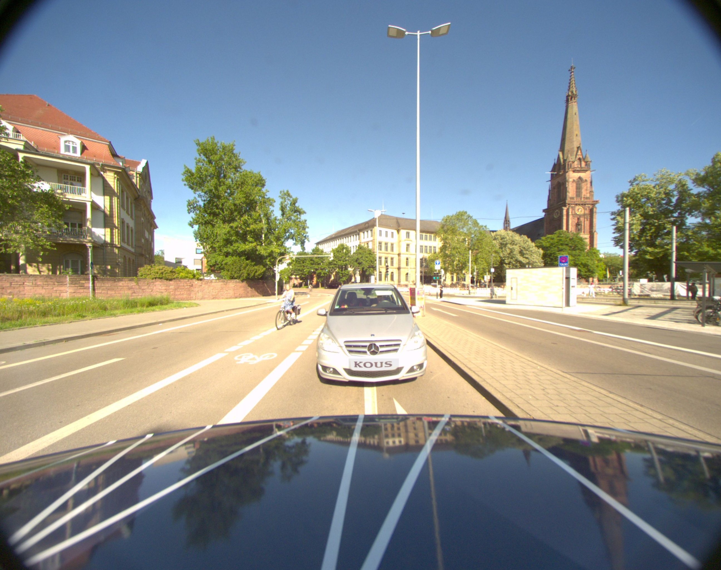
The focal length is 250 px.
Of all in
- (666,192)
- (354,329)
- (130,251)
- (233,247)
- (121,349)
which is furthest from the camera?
(666,192)

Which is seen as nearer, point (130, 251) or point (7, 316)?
point (7, 316)

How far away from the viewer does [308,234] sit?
34.6m

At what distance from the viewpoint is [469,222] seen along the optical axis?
6583 cm

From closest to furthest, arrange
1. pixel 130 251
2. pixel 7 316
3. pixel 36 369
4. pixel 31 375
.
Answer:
pixel 31 375
pixel 36 369
pixel 7 316
pixel 130 251

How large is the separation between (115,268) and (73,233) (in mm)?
4989

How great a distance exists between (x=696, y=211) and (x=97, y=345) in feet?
225

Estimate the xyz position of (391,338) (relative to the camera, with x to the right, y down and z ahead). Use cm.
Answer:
(45, 77, 388)

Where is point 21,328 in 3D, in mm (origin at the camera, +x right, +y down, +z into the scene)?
(-12645, 1524, 9411)

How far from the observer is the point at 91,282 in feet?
65.3

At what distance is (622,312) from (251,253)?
1358 inches

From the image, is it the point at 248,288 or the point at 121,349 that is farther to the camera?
the point at 248,288

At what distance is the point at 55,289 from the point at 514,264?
7610 centimetres

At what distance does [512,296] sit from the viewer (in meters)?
19.7

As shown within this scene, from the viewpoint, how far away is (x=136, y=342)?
831cm

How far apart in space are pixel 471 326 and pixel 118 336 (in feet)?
43.8

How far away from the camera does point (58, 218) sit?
2100 cm

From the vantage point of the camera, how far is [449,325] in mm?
10098

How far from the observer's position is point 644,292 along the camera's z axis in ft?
104

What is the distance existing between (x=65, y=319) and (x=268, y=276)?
103 ft

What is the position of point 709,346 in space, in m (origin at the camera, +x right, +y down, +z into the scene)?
(9.72, 1.64, 7.08)

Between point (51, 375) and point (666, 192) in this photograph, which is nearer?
point (51, 375)

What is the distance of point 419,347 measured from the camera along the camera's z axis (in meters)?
3.81
